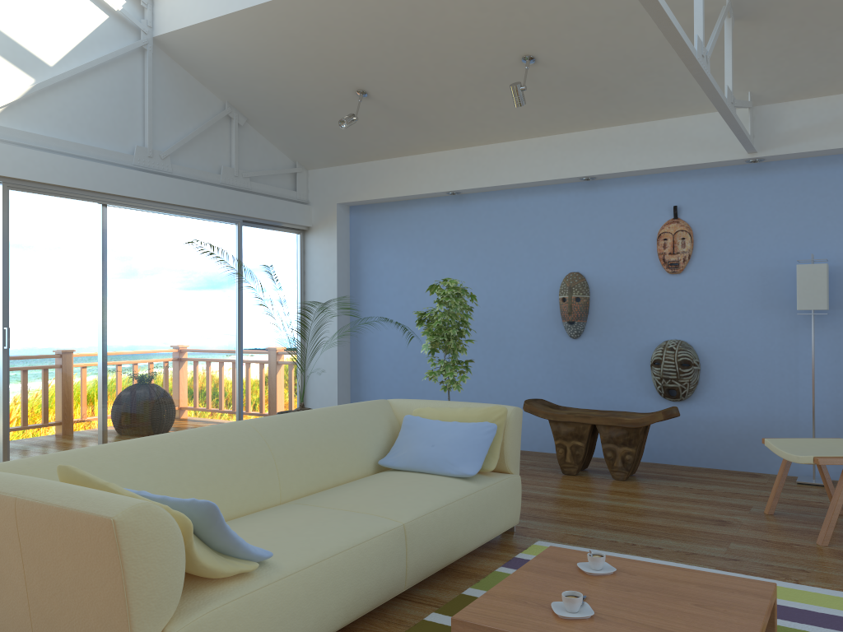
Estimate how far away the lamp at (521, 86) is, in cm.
496.1
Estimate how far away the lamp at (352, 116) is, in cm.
566.5
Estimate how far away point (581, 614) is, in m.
2.191
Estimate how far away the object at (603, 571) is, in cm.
256.8
